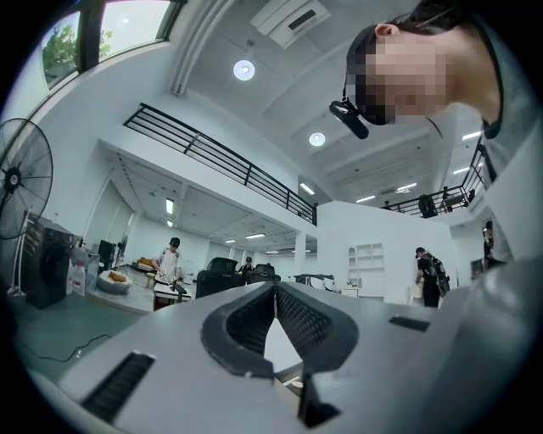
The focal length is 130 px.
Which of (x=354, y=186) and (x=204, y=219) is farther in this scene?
(x=354, y=186)

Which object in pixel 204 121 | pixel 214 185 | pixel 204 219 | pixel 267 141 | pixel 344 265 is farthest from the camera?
pixel 204 219

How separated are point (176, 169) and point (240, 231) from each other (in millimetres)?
3552

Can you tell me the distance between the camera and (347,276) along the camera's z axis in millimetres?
3078

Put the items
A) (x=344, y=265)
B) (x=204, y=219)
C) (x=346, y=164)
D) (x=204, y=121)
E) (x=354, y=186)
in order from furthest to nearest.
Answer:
(x=354, y=186), (x=346, y=164), (x=204, y=219), (x=344, y=265), (x=204, y=121)

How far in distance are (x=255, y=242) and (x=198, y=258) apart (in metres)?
3.147

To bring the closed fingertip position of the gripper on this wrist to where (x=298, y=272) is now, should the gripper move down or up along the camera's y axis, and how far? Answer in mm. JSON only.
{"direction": "down", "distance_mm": 1526}

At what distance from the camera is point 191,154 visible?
229.2 cm

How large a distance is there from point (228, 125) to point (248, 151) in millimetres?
1000

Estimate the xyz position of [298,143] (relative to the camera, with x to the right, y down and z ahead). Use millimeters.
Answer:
(1105, -3120, 4935)

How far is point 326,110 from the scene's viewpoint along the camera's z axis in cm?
347.0

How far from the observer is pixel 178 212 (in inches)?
153.05

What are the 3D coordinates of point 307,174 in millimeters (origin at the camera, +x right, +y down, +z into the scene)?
(1457, -1764, 5014)

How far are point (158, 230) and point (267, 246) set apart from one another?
18.294 feet

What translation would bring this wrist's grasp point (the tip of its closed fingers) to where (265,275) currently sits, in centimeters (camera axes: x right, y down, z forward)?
(-11.1, 79.6, 164.4)

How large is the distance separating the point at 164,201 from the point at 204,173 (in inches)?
95.13

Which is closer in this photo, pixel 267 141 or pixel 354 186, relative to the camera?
pixel 267 141

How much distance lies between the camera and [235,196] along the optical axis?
2.619 m

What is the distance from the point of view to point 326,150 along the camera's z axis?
4.978 meters

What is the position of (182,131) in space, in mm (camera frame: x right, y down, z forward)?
(-1920, -1833, 2107)

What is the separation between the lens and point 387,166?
15.481 feet

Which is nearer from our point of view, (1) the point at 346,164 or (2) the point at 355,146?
(2) the point at 355,146

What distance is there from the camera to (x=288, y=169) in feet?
15.033

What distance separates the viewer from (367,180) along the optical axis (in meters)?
5.759

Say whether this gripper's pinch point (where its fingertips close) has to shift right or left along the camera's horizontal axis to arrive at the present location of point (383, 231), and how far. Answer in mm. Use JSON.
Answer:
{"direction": "right", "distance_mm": 2985}

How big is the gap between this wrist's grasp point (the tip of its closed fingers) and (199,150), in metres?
3.225

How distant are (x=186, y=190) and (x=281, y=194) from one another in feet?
8.564
